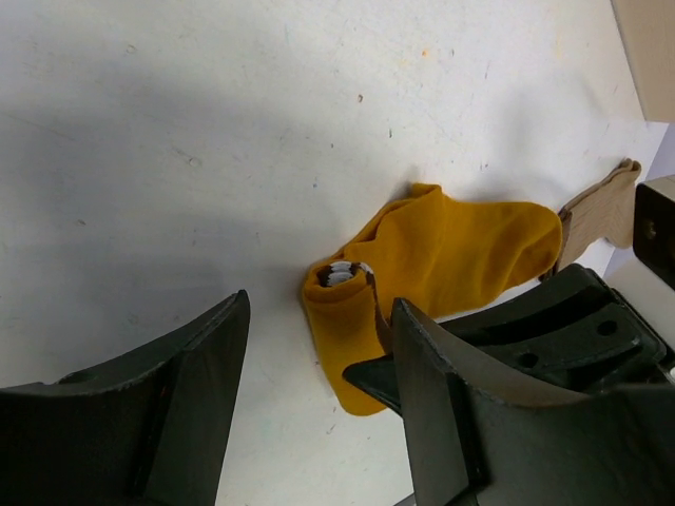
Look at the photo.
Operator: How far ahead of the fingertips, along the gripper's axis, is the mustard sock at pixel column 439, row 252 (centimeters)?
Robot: approx. 7.0 cm
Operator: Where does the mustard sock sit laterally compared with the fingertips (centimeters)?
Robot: right 6.3 cm
